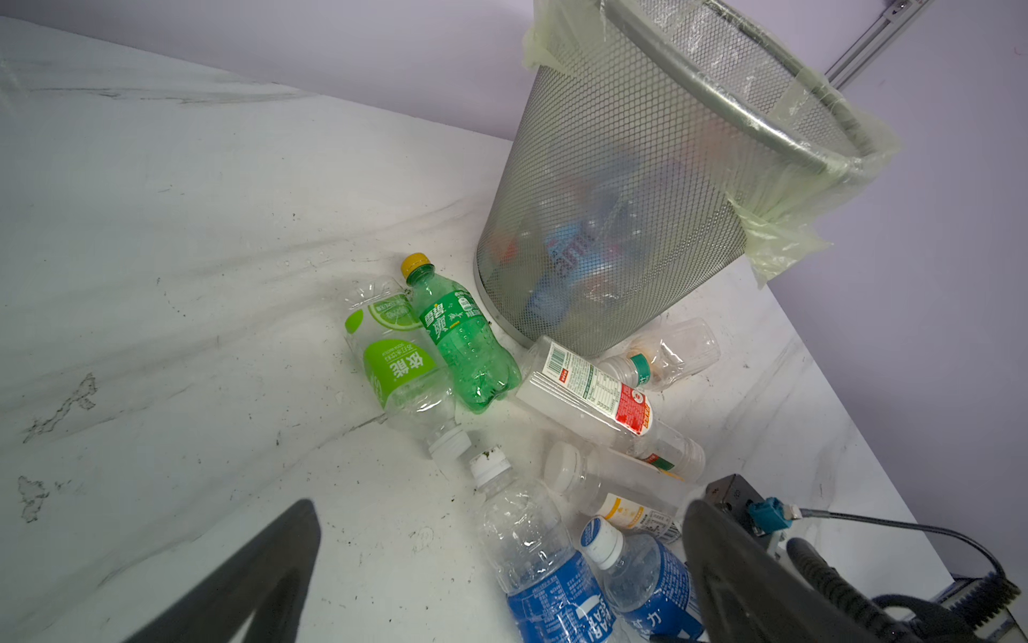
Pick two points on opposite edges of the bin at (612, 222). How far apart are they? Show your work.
True size ≈ 22.5 cm
Edge pixels: (513, 147), (816, 217)
Size in the image = √((816 - 513)² + (217 - 147)²) = 311 px
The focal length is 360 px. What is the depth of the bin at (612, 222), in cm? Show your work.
Distance = focal length · true size / size in the image = 360 · 22.5 / 311 = 26.0 cm
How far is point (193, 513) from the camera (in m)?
0.24
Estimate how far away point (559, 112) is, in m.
0.26
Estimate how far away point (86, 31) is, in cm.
42.5
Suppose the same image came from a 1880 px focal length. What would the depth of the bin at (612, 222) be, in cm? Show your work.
Distance = focal length · true size / size in the image = 1880 · 22.5 / 311 = 136.0 cm
